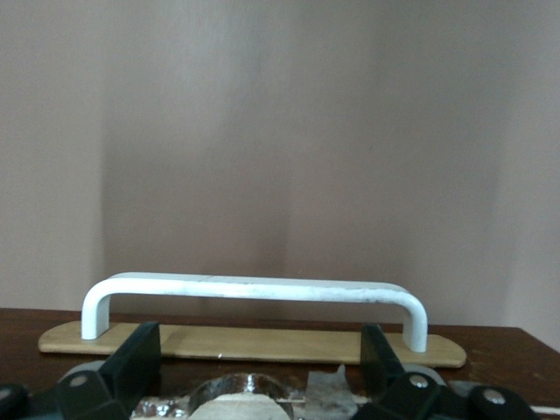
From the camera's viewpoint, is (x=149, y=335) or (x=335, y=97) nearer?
(x=149, y=335)

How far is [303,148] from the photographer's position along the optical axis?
0.30 metres

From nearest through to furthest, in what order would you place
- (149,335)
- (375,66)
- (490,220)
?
(149,335), (375,66), (490,220)

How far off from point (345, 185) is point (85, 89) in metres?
0.24

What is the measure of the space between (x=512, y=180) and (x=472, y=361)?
0.20 meters

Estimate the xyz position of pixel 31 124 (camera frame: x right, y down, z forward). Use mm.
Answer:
(-218, -77, 291)

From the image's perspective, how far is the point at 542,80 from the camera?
287mm

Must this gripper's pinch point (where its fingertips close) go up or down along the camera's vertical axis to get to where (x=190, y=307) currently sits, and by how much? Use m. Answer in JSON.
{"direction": "down", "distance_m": 0.027}

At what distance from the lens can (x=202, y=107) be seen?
0.29m

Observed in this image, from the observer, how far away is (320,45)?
0.28m

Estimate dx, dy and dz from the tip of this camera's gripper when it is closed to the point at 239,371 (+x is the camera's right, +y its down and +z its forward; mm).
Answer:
(-9, 7, -15)

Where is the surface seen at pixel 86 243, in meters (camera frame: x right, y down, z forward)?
(-0.180, 0.027, 0.309)

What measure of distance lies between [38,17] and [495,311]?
481 millimetres

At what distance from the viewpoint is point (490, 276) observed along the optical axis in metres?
0.32

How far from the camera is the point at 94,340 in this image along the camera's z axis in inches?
6.59

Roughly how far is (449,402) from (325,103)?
0.795 ft

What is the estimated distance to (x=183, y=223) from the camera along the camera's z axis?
30.7 centimetres

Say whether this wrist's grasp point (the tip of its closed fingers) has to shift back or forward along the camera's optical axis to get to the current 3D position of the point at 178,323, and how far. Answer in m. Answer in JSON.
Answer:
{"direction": "forward", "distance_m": 0.025}

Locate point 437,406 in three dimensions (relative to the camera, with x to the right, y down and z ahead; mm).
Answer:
(44, 55, 96)

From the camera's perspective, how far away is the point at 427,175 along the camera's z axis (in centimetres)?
30.1

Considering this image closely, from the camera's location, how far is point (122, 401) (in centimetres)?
11.0

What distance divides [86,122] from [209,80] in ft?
0.37

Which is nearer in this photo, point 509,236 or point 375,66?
point 375,66

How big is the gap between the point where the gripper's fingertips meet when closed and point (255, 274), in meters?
0.15

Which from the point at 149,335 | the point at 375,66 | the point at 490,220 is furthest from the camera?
the point at 490,220

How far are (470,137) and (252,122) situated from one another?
7.52 inches

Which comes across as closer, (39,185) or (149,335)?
(149,335)
